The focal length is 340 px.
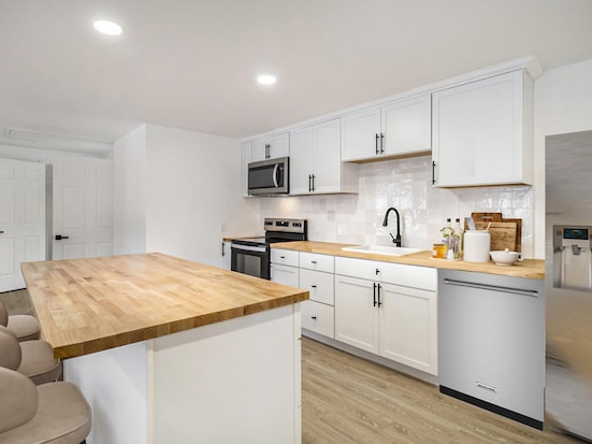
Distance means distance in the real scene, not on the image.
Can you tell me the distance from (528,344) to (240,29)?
2.51m

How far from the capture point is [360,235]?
369cm

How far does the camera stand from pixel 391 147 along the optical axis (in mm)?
3065

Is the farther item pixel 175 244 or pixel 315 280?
pixel 175 244

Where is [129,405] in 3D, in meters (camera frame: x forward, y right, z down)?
(1.15, -0.58, 0.64)

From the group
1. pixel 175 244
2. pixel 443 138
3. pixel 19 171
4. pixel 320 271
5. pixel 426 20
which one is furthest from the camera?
pixel 19 171

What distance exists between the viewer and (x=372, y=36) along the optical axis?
2.00 m

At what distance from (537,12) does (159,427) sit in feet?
8.32

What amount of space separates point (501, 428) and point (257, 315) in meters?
1.77

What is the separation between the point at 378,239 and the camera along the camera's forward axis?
3.51 metres

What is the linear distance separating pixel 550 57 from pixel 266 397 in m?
2.76

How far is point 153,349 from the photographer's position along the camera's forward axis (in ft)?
3.49

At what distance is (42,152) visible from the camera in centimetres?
566

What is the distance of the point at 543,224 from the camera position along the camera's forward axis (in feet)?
8.44

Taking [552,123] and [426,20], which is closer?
[426,20]

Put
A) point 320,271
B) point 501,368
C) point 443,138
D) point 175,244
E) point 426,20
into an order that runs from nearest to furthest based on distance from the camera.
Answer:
1. point 426,20
2. point 501,368
3. point 443,138
4. point 320,271
5. point 175,244

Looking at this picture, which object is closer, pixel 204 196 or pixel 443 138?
pixel 443 138

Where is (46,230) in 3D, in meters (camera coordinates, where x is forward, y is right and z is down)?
(5.77, -4.40, 0.15)

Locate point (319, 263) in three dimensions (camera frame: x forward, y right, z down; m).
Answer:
(3.27, 0.22, 0.40)

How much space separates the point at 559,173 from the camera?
199cm

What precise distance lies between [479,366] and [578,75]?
2.12 metres

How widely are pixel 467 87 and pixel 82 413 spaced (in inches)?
118

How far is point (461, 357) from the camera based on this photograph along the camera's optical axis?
2.36 m
